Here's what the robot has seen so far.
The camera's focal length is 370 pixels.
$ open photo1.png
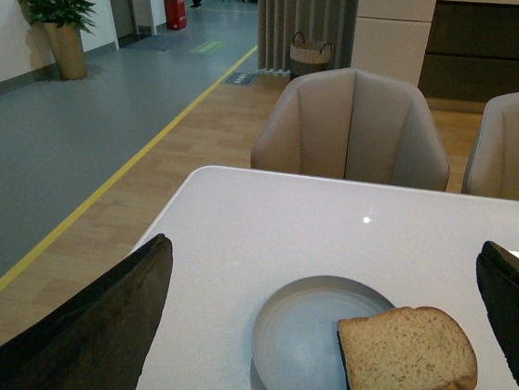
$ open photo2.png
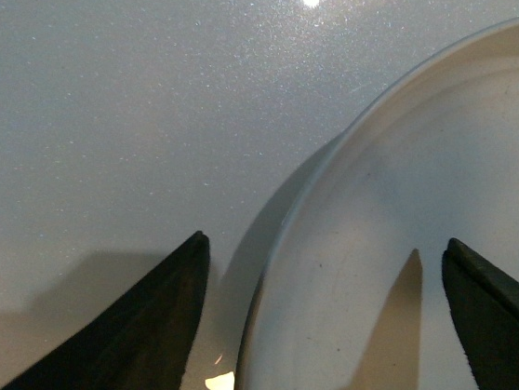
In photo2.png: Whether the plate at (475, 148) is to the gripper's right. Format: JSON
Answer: {"value": true}
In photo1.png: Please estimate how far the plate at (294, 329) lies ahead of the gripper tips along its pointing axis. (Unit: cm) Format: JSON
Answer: {"value_cm": 23.6}
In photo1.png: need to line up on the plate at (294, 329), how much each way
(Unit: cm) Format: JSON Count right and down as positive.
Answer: {"right_cm": -0.1, "down_cm": 34.7}
